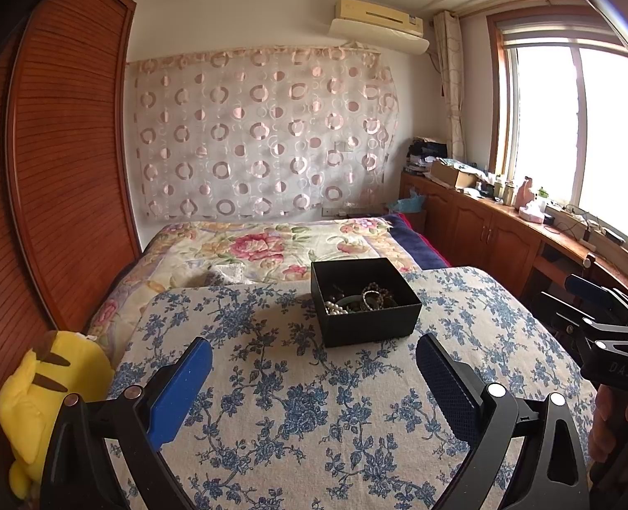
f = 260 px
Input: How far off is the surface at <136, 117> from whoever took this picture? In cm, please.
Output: 151.8 centimeters
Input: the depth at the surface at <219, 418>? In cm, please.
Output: 21.1 centimeters
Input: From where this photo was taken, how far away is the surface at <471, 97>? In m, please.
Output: 1.575 meters
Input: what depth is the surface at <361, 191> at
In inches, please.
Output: 87.4 inches
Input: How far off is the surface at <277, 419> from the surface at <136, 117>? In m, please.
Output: 2.361 meters
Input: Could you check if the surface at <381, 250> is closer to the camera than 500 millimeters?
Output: No
